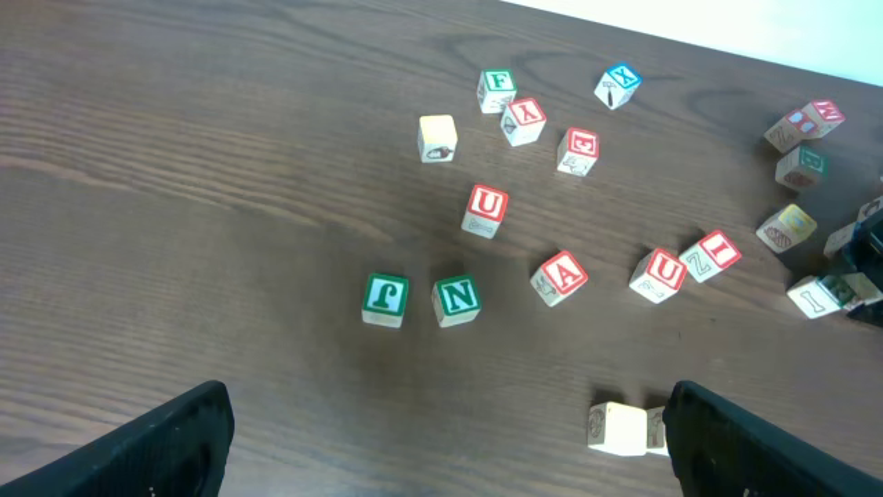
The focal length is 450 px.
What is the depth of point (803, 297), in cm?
39.8
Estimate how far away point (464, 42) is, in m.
0.499
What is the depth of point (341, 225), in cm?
38.1
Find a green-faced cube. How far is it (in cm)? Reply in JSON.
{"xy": [384, 303], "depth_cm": 32.6}
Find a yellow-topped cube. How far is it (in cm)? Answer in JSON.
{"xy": [436, 135], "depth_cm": 40.0}
